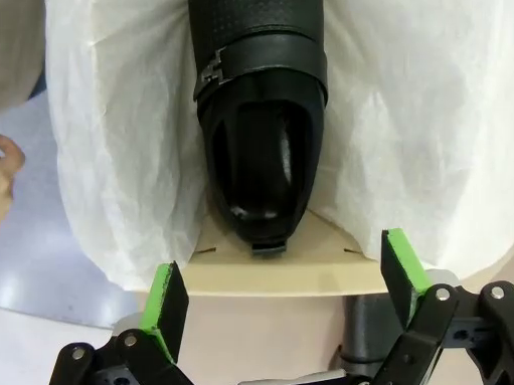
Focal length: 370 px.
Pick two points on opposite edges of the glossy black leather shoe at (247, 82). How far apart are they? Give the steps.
Real span ≈ 7.3 cm
Edge pixels: (196, 85), (325, 79)
Apparent span = √((325 - 196)² + (85 - 79)²) = 129 px
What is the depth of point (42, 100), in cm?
124.6
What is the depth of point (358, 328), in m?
0.320
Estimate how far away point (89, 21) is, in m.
0.157
